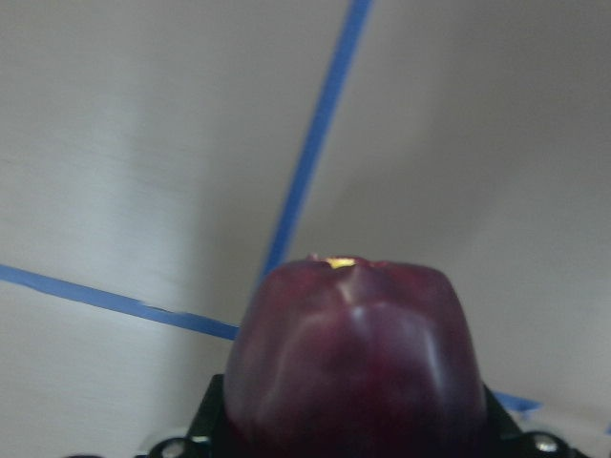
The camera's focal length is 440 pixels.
How far back from the lens is pixel (88, 71)? Use cm. Tell me briefly. Answer: 20.9 cm or so.
closer one? pixel (526, 17) / pixel (301, 386)
Tell me briefly. Answer: Pixel (301, 386) is nearer the lens.
what is distance of pixel (177, 335) to the camera
Use cm. Tell me briefly. Answer: I'd say 23.7 cm.
Guess how far pixel (500, 334) is from the lens. Use cm. Tell me briefly. Answer: The camera is 24.5 cm from pixel (500, 334).
